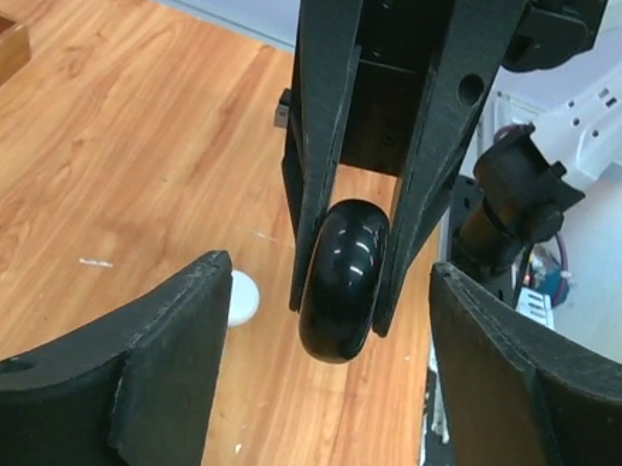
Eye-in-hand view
What is the depth separation between the spot at (298,108) and the spot at (383,197), the farther of the two? A rough figure will do. Don't use digits.
Four hundred nine millimetres.
Report the depth value at the spot at (332,92). A rough figure will do. Don't use digits.
One hundred seventy-one millimetres.
In terms of distance to the camera, which is greater: the spot at (513,364) or the spot at (217,174)?
The spot at (217,174).
Identify the one closer to the camera: the spot at (510,350) or the spot at (573,463).
The spot at (573,463).
